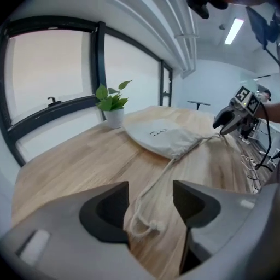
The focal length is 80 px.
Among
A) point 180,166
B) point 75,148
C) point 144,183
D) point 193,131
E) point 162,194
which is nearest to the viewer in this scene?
point 162,194

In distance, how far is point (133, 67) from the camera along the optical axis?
3.401ft

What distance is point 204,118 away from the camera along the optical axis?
51.8cm

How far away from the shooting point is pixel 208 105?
2.450 m

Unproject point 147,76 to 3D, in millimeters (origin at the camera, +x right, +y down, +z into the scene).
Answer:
(128, -1226, 1380)

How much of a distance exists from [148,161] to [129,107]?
1.172m

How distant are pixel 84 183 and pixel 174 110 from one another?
0.847 metres

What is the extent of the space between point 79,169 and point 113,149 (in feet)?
0.397

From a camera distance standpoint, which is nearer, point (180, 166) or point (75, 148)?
point (180, 166)

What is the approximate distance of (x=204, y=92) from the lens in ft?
7.634

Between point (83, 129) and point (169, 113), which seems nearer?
point (169, 113)

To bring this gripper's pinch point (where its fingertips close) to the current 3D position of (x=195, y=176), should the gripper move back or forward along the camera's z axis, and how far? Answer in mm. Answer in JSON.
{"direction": "forward", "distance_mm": 48}

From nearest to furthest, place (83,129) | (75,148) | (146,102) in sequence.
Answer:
(75,148), (83,129), (146,102)

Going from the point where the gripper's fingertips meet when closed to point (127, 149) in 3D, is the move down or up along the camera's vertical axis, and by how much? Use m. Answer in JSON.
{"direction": "up", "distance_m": 0.024}

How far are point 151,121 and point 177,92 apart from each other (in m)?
2.777

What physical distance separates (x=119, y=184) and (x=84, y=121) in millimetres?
901

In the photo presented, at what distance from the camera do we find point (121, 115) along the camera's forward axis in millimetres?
401

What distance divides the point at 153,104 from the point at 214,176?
1.925 metres

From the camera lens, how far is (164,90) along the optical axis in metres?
2.066

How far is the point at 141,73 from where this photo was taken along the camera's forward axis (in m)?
1.206

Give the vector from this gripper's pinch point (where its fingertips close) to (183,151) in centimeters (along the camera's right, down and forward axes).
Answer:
(10.1, -2.2, 10.6)

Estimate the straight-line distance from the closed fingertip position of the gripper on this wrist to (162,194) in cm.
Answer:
5.9

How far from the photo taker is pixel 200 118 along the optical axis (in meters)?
0.541

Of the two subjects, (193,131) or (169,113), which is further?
(169,113)

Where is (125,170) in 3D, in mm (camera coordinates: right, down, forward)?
(-36, 73, 194)

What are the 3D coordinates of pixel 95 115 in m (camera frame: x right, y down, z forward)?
(-0.489, -0.264, 0.846)

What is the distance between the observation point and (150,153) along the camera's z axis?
241mm
